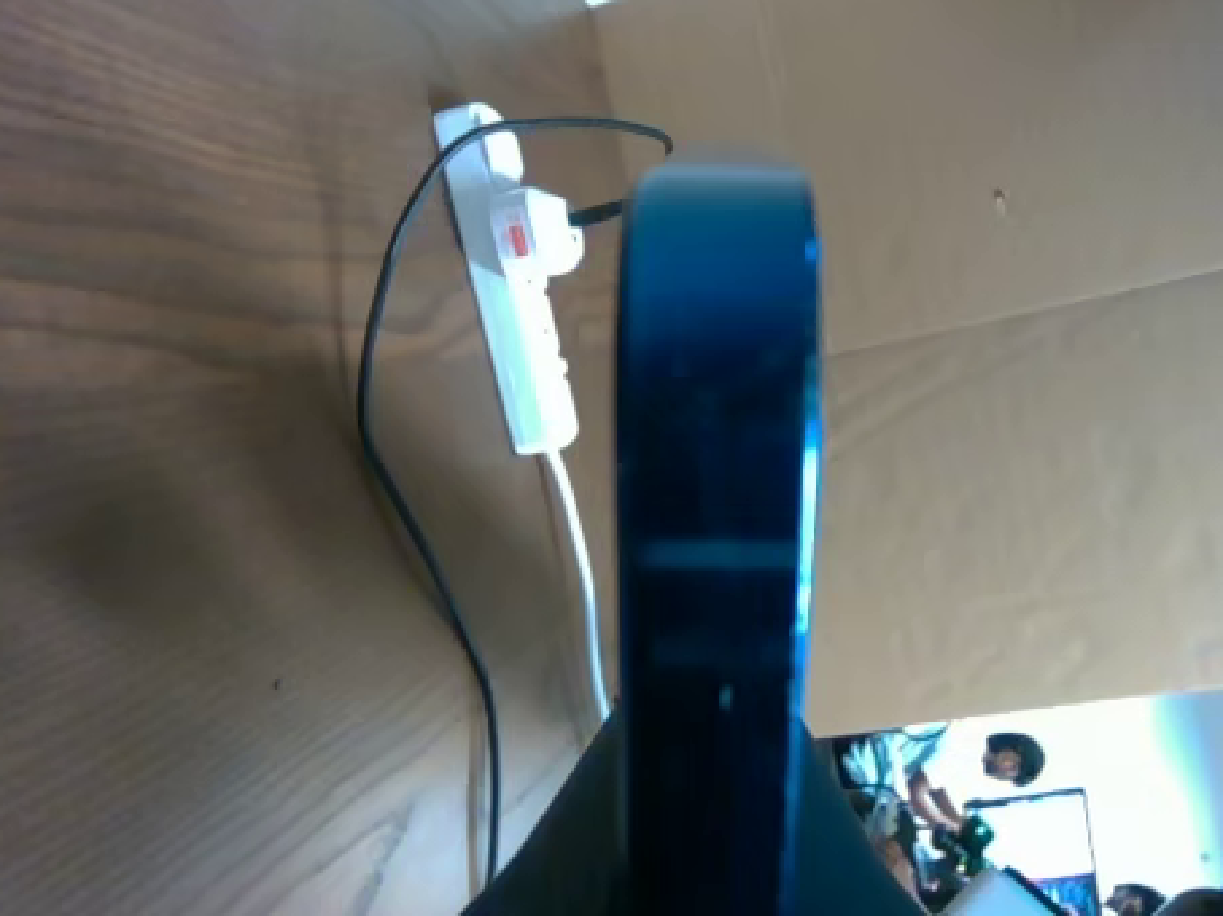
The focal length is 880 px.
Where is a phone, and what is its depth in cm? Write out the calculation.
Position in the image: (715, 459)
Edges: (618, 540), (812, 540)
Apparent span = 812 - 618 = 194 px
Actual span ≈ 1.2 cm
Distance = focal length × actual span / apparent span = 880 × 1.2 / 194 = 5.4 cm
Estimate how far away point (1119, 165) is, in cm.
82.9
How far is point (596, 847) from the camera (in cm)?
6.2
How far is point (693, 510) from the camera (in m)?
0.055
